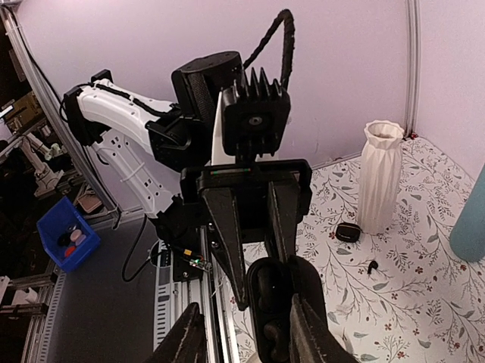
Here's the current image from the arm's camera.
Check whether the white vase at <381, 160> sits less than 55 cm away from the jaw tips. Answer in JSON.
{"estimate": true}

